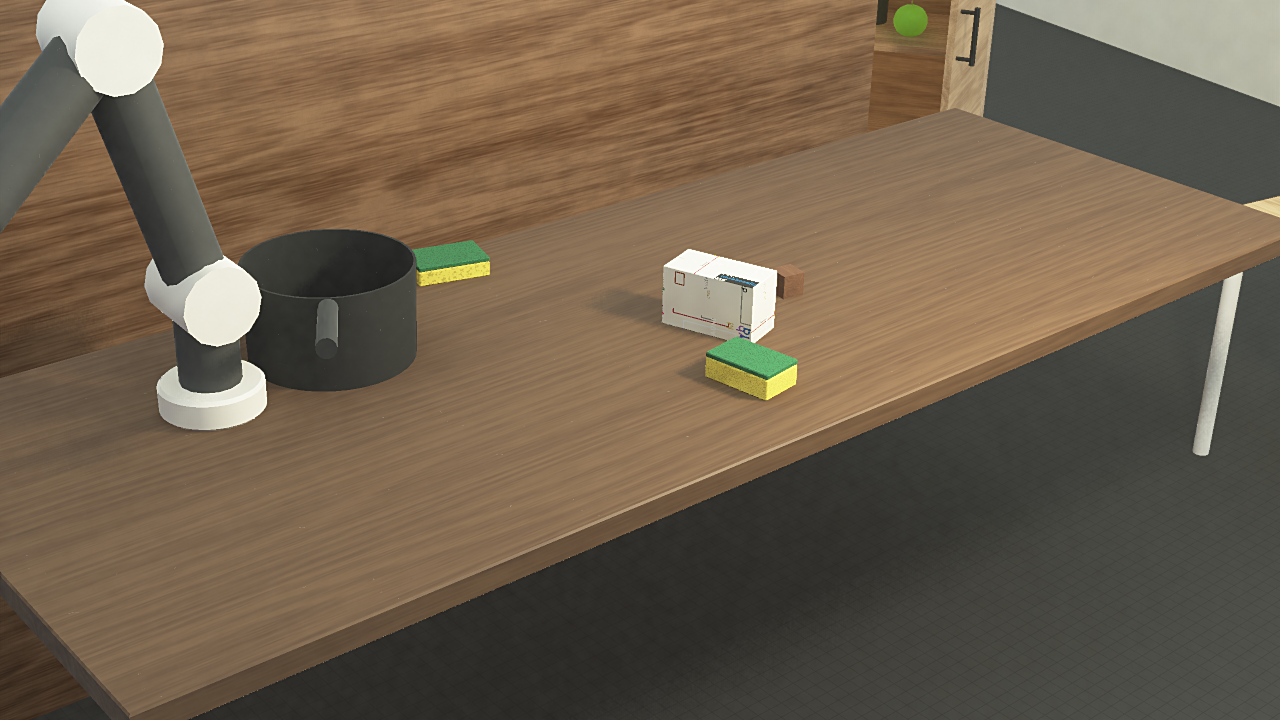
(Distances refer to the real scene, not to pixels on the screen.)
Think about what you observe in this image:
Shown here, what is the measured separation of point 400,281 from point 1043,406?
1.693 m

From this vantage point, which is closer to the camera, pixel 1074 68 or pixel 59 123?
pixel 59 123

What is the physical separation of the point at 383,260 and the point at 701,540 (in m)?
0.959

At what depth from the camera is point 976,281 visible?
2292mm

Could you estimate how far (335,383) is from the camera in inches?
77.72

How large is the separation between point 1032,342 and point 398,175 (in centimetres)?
91.8

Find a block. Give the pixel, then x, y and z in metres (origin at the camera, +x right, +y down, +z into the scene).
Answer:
(789,281), at (0.187, -0.098, 2.222)

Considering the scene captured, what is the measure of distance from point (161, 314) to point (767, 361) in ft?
2.755

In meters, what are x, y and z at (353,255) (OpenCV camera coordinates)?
(-0.341, -0.124, 2.112)

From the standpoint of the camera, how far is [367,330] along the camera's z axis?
1960 millimetres

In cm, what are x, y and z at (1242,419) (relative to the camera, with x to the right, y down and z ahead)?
(111.5, 11.0, 328.5)

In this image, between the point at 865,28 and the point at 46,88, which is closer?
the point at 46,88

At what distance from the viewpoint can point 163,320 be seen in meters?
2.331

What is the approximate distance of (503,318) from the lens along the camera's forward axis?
215.9 centimetres

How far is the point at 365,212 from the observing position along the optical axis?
97.62 inches

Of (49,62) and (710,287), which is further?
(710,287)

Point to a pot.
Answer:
[359,318]

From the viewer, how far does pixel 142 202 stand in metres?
1.773

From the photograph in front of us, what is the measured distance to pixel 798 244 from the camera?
238.9 cm
